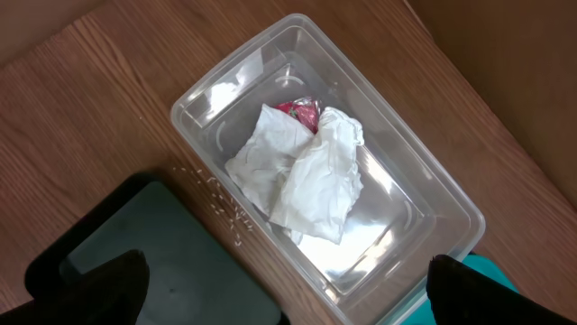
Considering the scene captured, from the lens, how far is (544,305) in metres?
0.41

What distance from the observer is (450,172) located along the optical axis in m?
0.42

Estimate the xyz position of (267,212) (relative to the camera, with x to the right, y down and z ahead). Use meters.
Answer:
(-0.026, 0.056, 0.335)

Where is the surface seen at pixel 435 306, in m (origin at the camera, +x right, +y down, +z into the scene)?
(0.046, 0.045, 0.091)

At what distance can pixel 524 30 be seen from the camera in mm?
336

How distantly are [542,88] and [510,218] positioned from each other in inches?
7.34

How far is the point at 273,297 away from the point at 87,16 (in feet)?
1.51

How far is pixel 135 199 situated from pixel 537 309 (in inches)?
15.91

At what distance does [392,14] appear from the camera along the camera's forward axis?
1.455 feet

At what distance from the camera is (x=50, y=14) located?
0.39 m

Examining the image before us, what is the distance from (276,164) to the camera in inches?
14.49

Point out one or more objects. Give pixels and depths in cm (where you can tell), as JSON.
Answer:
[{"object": "wrapper", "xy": [302, 110], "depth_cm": 39.3}, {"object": "napkins", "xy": [306, 171], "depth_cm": 34.2}, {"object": "black tray", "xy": [154, 262]}, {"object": "tub", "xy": [383, 229], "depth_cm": 40.3}]

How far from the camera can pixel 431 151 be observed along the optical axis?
1.390 ft

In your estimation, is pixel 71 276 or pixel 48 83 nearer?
pixel 71 276

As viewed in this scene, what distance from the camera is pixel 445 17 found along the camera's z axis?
413 millimetres

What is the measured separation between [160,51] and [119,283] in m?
0.40

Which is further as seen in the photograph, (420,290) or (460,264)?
(420,290)

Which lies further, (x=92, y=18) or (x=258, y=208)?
(x=92, y=18)
